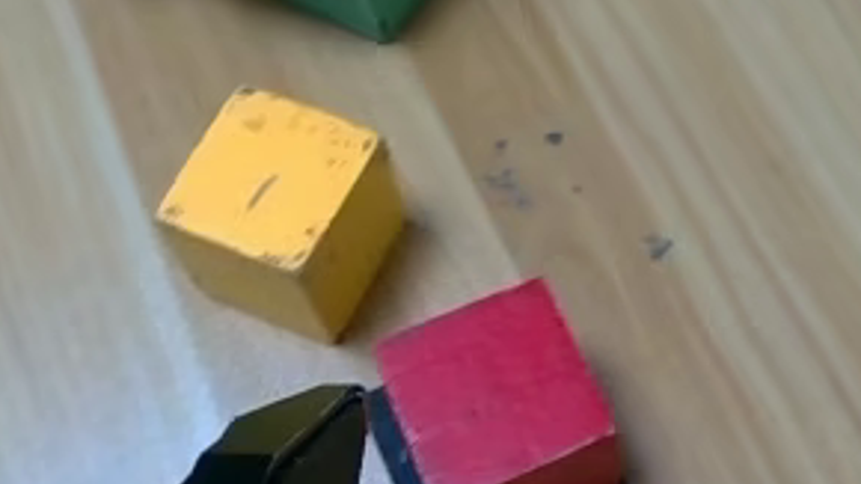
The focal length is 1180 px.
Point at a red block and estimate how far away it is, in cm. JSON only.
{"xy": [500, 405], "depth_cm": 24.1}
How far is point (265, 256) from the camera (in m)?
0.256
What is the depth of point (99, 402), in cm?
28.2
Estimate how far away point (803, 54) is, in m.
0.320
